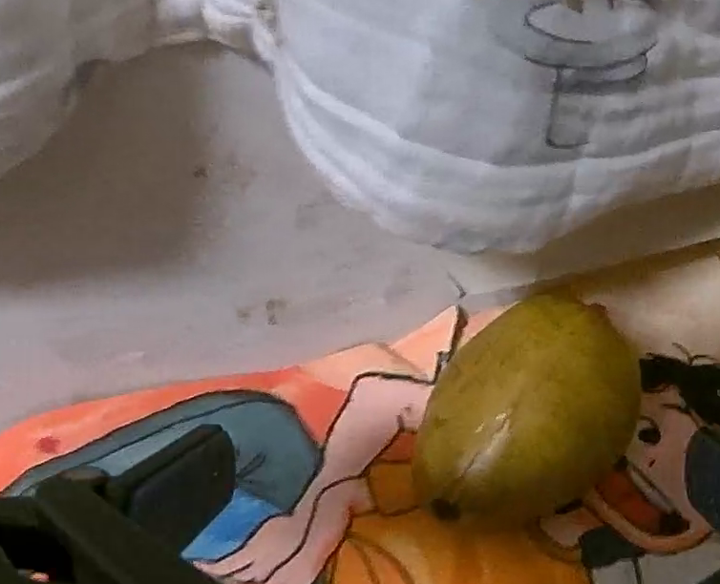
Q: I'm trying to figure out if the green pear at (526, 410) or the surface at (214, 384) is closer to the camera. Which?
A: the green pear at (526, 410)
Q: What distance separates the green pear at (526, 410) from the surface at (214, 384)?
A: roughly 11 centimeters
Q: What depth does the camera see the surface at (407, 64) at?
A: roughly 11 centimeters
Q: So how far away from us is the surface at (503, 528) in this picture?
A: roughly 18 centimeters
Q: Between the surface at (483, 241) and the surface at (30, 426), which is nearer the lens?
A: the surface at (483, 241)
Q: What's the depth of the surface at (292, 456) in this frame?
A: roughly 21 centimeters
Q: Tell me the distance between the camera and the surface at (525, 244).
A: roughly 13 centimeters
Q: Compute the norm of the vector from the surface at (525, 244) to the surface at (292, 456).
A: roughly 11 centimeters
